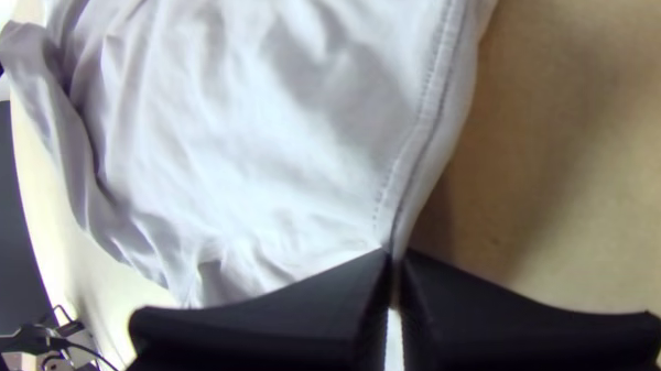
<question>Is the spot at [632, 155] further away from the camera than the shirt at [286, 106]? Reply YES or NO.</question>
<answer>NO</answer>
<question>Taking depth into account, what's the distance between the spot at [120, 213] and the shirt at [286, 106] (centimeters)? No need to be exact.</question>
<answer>21 centimeters</answer>
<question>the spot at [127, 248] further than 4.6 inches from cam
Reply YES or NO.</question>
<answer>YES</answer>
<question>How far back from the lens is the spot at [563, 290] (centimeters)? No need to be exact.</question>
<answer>14 centimeters</answer>
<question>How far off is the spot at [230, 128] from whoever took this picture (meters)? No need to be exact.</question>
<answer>0.20 meters</answer>
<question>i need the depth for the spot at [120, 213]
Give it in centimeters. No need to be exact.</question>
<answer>29 centimeters</answer>
